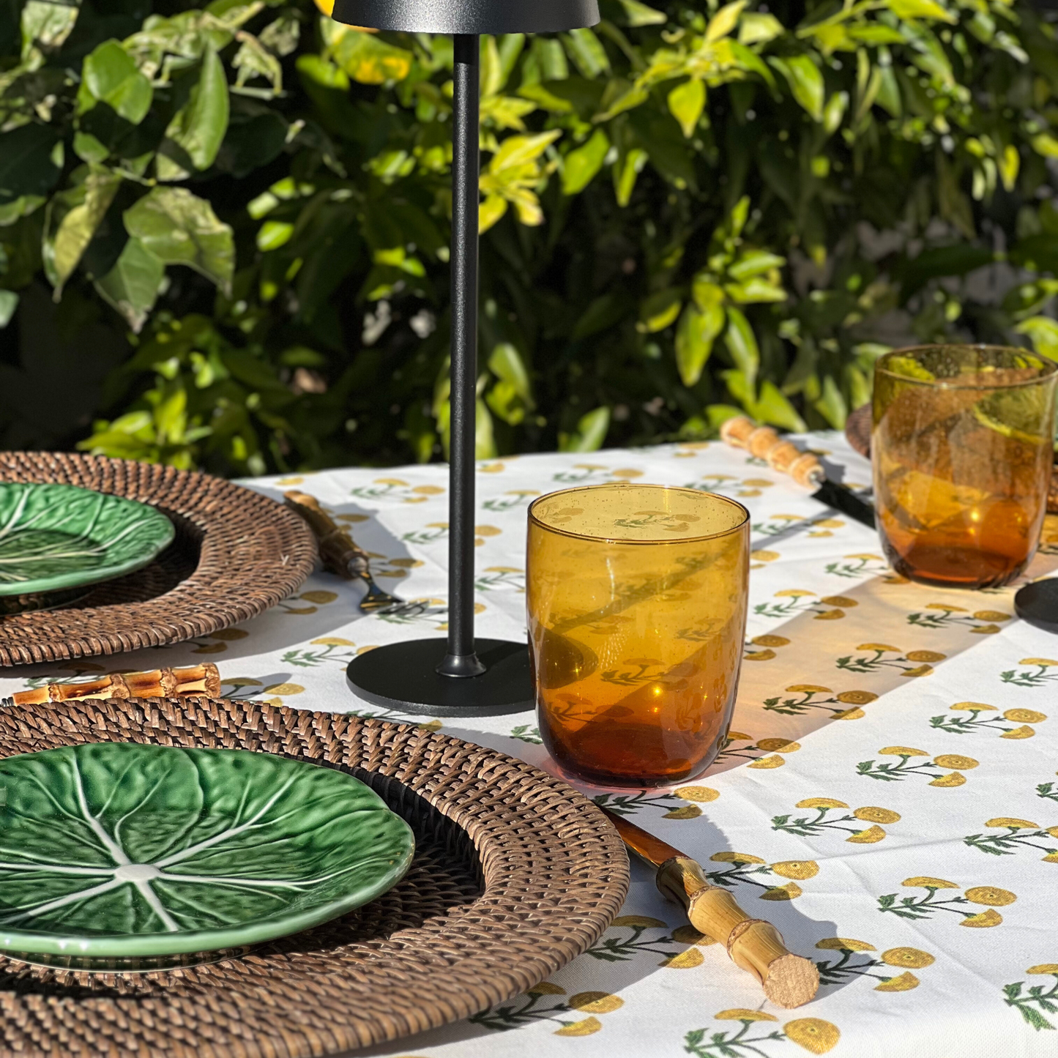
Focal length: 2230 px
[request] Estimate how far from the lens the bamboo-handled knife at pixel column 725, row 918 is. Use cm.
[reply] Close to 73.5 cm.
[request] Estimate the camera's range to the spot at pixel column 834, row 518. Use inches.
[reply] Roughly 47.8 in.
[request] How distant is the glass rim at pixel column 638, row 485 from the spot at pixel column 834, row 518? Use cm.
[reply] 34.1 cm or so.
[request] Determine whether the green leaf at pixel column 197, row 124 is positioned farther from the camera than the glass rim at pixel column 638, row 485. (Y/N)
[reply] Y
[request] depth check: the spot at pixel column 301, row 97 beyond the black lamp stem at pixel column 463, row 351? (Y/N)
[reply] Y
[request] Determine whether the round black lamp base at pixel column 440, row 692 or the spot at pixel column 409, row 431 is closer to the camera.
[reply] The round black lamp base at pixel column 440, row 692 is closer.
